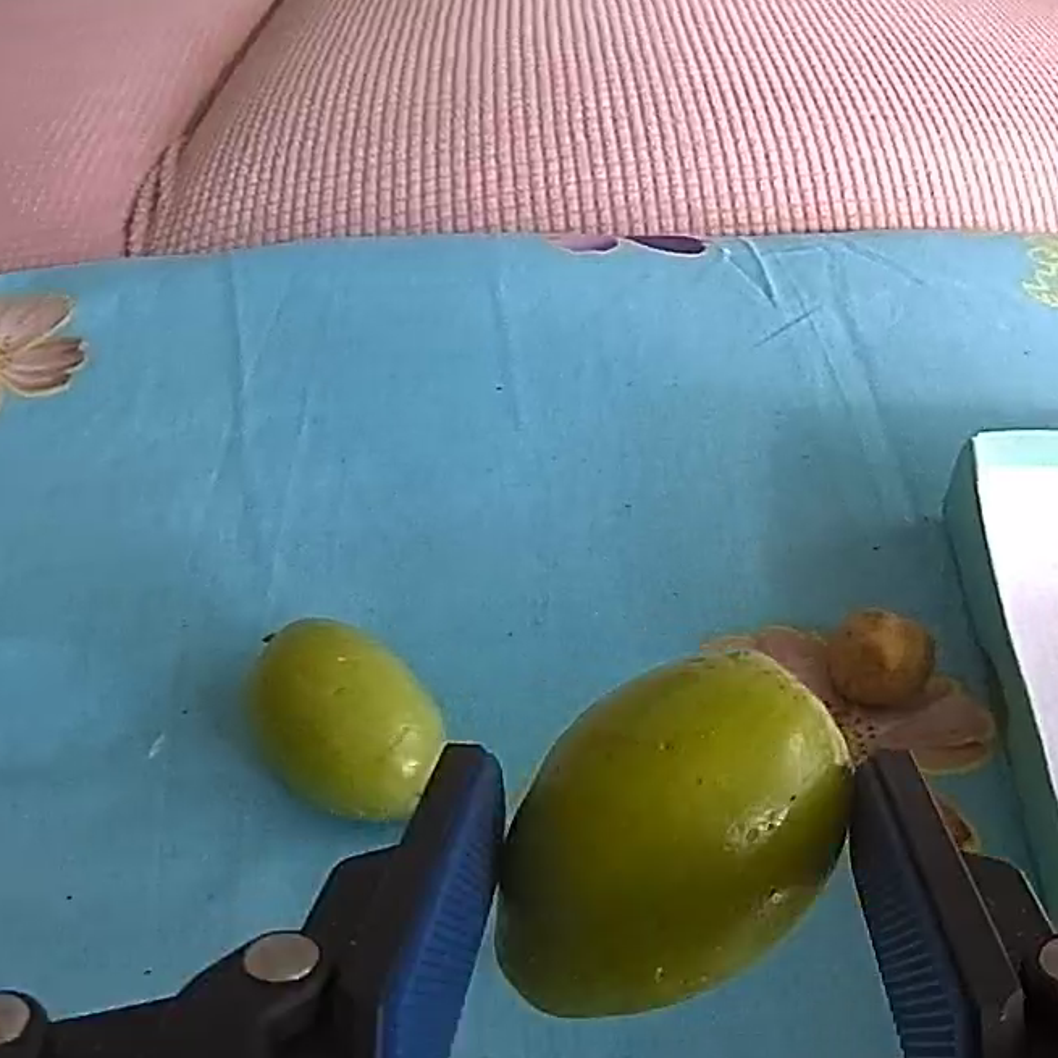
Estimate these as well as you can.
Q1. Seen from behind a backlit sign showing this photo, does the green fruit at pixel (679, 824) appear to the right or left of the small brown nut at pixel (876, 656)?
A: right B: left
A1. A

Q2. If you faced the camera, which of your ears, left or right, would be nearer to the small brown nut at pixel (876, 656)?
A: left B: right
A2. A

Q3. After exchanging the positions of the green fruit at pixel (679, 824) and the small brown nut at pixel (876, 656), would the camera see the small brown nut at pixel (876, 656) as the more distant of the two?
A: yes B: no
A3. B

Q4. Starting at the camera, which would the arm touch after the shorter straight move, the small brown nut at pixel (876, 656) or the green fruit at pixel (679, 824)?
A: the green fruit B: the small brown nut
A4. A

